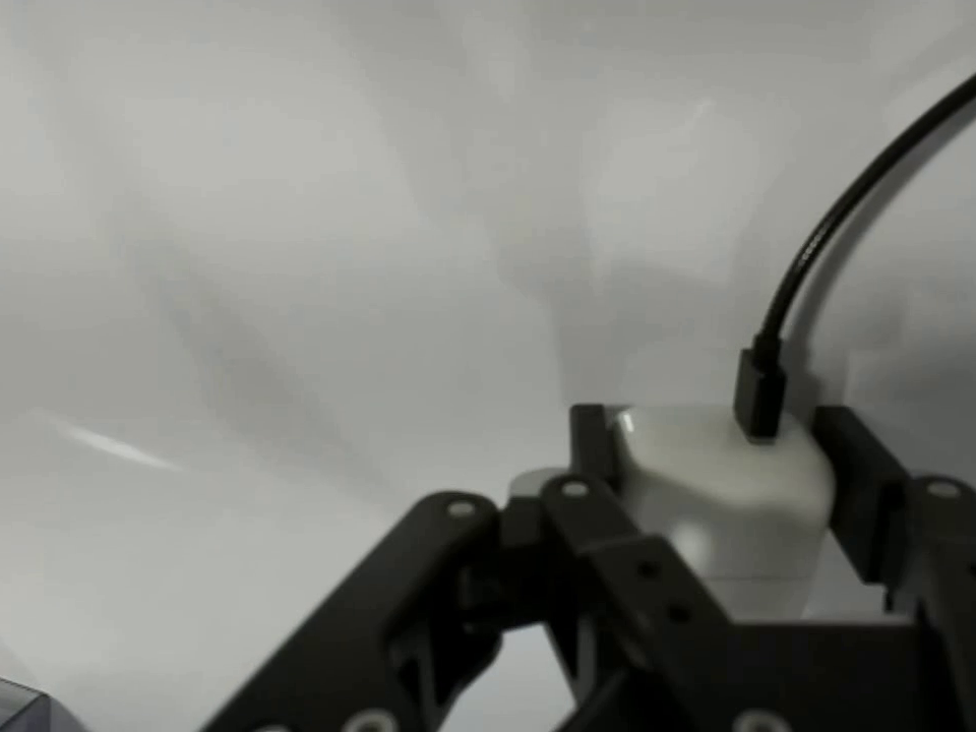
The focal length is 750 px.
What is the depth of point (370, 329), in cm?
18.2
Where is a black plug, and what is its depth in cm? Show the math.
Position in the image: (764, 379)
Endpoints: (755, 440), (765, 336)
Apparent size = sqrt((765 - 755)^2 + (440 - 336)^2) = 104 px
Real size ≈ 2.1 cm
Distance from the camera = focal length * real size / apparent size = 750 * 2.1 / 104 = 15.1 cm
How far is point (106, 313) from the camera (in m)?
0.191
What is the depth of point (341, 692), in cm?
8.2
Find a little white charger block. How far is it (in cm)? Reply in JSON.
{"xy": [731, 494], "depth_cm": 14.1}
